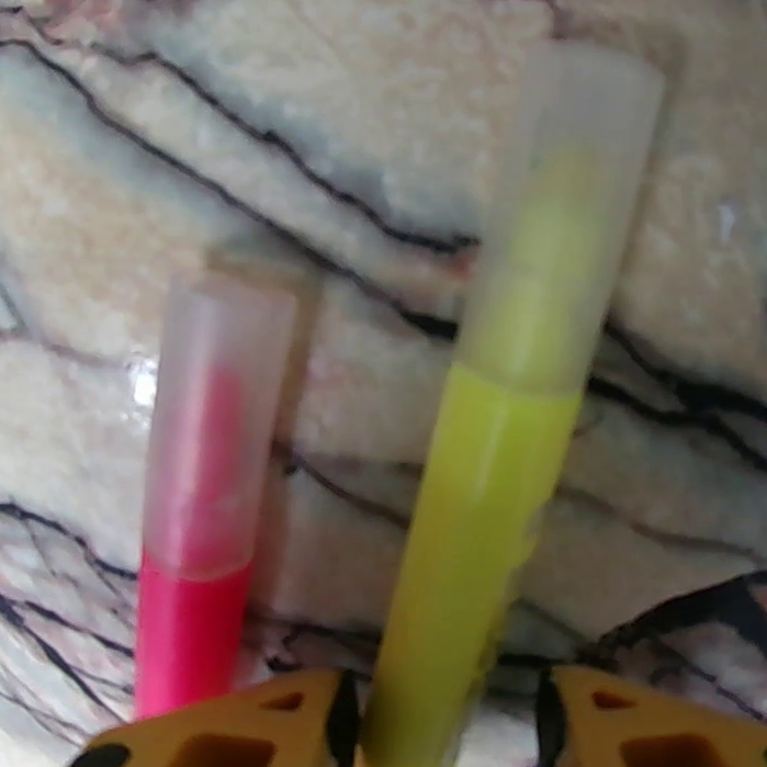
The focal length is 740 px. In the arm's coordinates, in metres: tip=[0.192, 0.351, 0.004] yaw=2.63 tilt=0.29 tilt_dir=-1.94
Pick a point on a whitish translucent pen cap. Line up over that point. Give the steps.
Whitish translucent pen cap: at (587, 112)
Spot straight below the gripper: (467, 642)
Offset right in the picture ≈ 0.014 m
Offset up in the picture ≈ 0.067 m
Picture right, in the arm's axes = (cos(yaw), sin(yaw)) = (cos(2.63), sin(2.63)) = (-0.872, 0.490)
Picture up, in the arm's axes = (-sin(yaw), cos(yaw)) = (-0.490, -0.872)
Move = offset right × picture right + offset up × picture up = 0.014 × (-0.872, 0.490) + 0.067 × (-0.490, -0.872) = (-0.045, -0.052) m
New position = tip + move = (0.192, 0.351) + (-0.045, -0.052) = (0.147, 0.299) m
Distance to move = √((-0.045)² + (-0.052)²) = 0.069 m
Lined up before the move (within 0.02 m)? 0.069 ≥ 0.02, so no
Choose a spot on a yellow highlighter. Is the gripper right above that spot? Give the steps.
Yellow highlighter: at (572, 166)
Spot straight below the gripper: (467, 642)
Offset right in the picture ≈ 0.011 m
Offset up in the picture ≈ 0.061 m
Picture right, in the arm's axes = (cos(yaw), sin(yaw)) = (cos(2.63), sin(2.63)) = (-0.872, 0.490)
Picture up, in the arm's axes = (-sin(yaw), cos(yaw)) = (-0.490, -0.872)
Move = offset right × picture right + offset up × picture up = 0.011 × (-0.872, 0.490) + 0.061 × (-0.490, -0.872) = (-0.039, -0.048) m
New position = tip + move = (0.192, 0.351) + (-0.039, -0.048) = (0.153, 0.303) m
Distance to move = √((-0.039)² + (-0.048)²) = 0.062 m
Lined up (within 0.02 m)? 0.062 ≥ 0.02, so no
